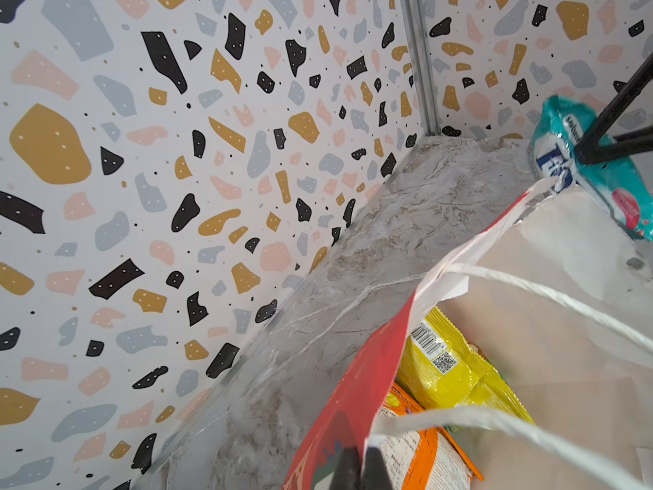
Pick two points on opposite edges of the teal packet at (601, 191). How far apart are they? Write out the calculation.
Actual size ≈ 12.1 cm
Edge pixels: (542, 113), (637, 238)
Apparent size = √((637 − 542)² + (238 − 113)²) = 157 px
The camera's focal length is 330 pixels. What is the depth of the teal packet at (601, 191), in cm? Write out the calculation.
Depth = focal length × actual size ÷ apparent size = 330 × 12.1 ÷ 157 = 25.4 cm
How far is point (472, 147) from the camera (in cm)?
67.6
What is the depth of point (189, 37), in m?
0.379
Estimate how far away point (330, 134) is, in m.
0.575
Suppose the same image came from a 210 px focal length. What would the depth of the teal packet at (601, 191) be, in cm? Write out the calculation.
Depth = focal length × actual size ÷ apparent size = 210 × 12.1 ÷ 157 = 16.2 cm
